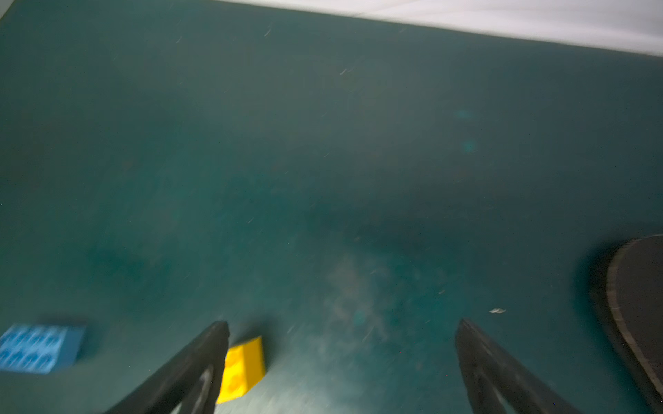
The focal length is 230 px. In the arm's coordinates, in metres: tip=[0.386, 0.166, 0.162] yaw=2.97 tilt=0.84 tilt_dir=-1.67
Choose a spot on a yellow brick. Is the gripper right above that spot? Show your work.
Yellow brick: at (245, 361)
Where the gripper would land: (347, 316)
Gap right in the picture ≈ -0.088 m
Gap up in the picture ≈ -0.031 m
Picture right, in the arm's axes = (cos(yaw), sin(yaw)) = (cos(2.97), sin(2.97)) = (-0.985, 0.171)
Picture up, in the arm's axes = (-sin(yaw), cos(yaw)) = (-0.171, -0.985)
Move = gap right × picture right + gap up × picture up = -0.088 × (-0.985, 0.171) + (-0.031) × (-0.171, -0.985) = (0.092, 0.015) m
Target = tip + move = (0.386, 0.166) + (0.092, 0.015) = (0.478, 0.181) m
Distance to move = √(0.092² + 0.015²) = 0.093 m
Lined up (within 0.02 m)? 0.093 ≥ 0.02, so no
